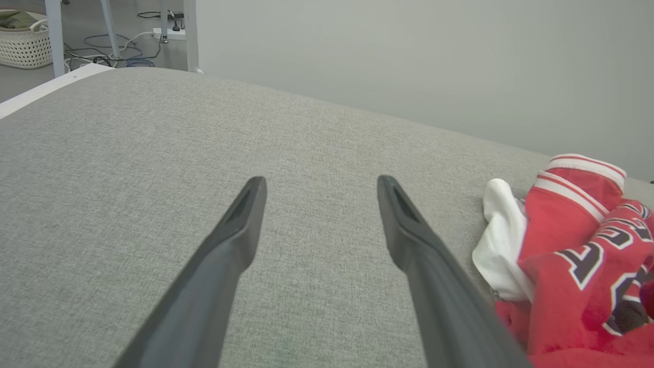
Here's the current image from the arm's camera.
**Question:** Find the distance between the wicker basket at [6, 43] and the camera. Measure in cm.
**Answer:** 81.7cm

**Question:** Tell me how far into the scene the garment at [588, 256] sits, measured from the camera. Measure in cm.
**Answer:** 17.0cm

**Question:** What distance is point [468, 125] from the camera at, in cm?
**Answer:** 65.1cm

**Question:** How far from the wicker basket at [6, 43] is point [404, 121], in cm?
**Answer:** 133.7cm

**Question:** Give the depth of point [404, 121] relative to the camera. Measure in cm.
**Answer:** 42.3cm

